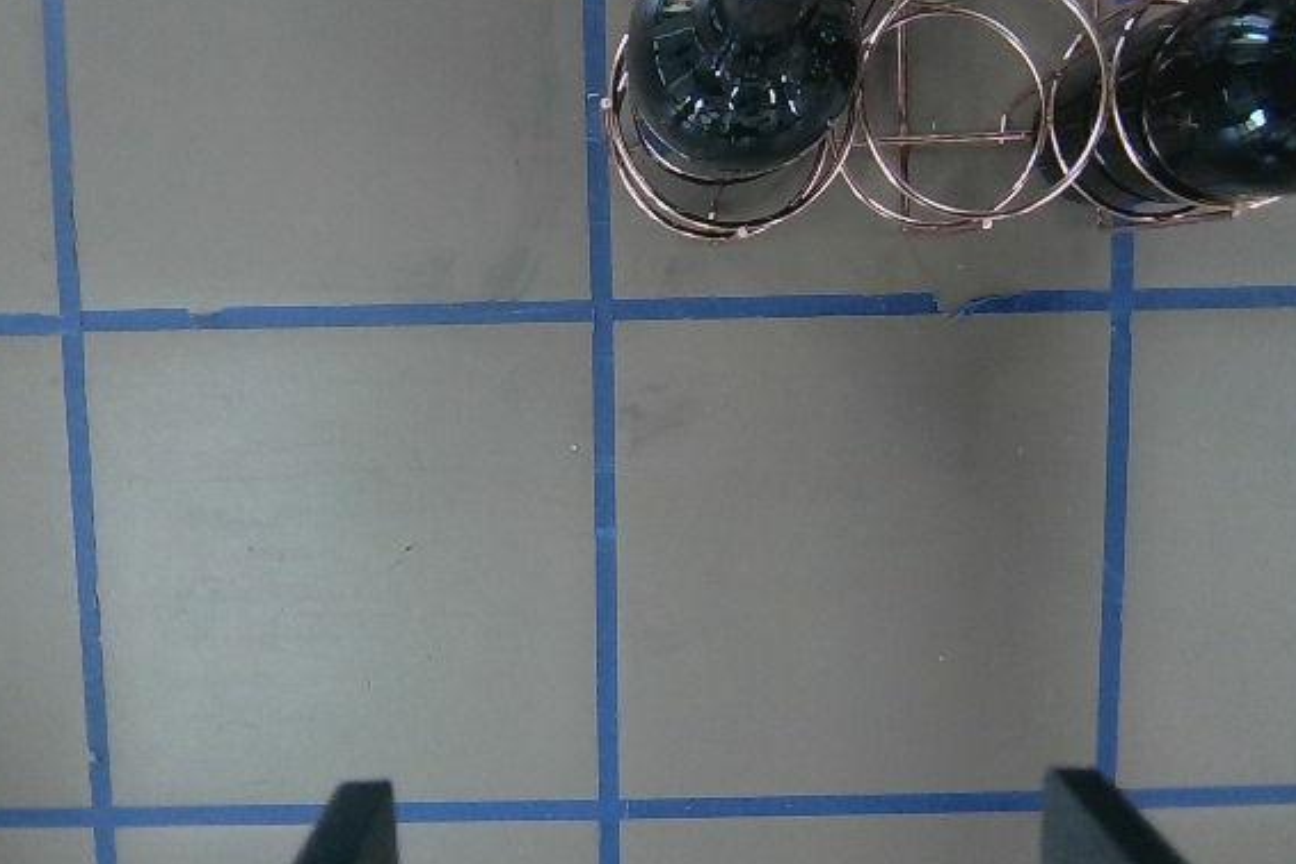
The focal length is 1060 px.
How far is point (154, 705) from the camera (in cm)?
50.5
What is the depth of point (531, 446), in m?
0.491
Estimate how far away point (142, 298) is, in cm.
48.5
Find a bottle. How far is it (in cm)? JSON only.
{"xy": [744, 30], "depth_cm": 27.4}
